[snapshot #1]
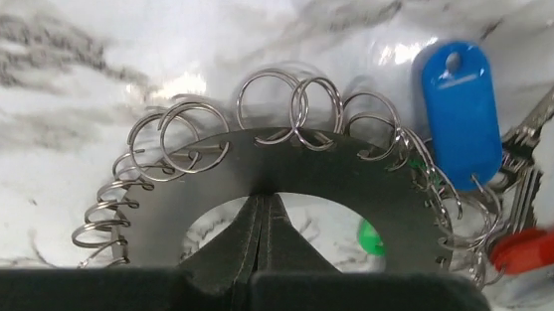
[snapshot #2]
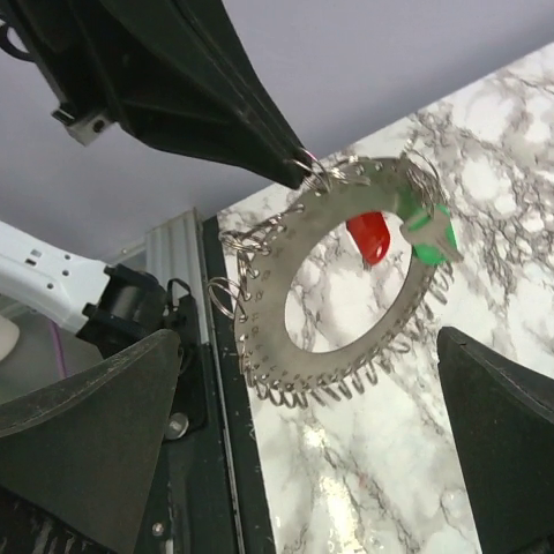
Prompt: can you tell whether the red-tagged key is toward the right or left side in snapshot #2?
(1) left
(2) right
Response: 2

